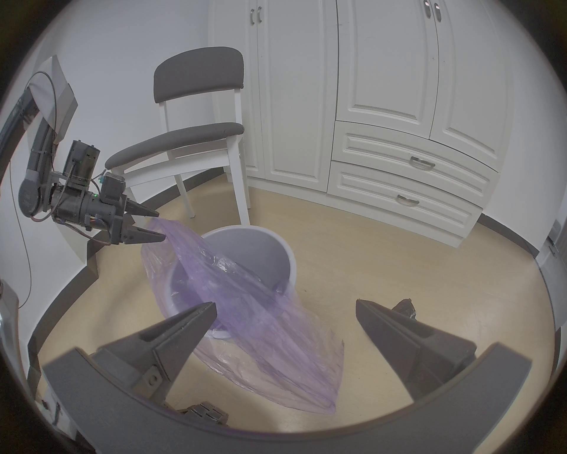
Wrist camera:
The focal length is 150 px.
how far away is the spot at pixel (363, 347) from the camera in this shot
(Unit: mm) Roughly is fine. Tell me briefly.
Depth: 310 millimeters.

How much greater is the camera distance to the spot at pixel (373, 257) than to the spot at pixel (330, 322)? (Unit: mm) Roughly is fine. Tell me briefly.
Roughly 175 millimeters farther from the camera.

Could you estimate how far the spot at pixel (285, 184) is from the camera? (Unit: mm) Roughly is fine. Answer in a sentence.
The depth is 915 millimeters.

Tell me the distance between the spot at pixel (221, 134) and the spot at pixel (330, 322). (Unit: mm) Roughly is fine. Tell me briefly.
Looks like 535 millimeters.

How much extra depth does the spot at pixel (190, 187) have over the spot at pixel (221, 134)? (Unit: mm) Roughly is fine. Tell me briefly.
800 millimeters.

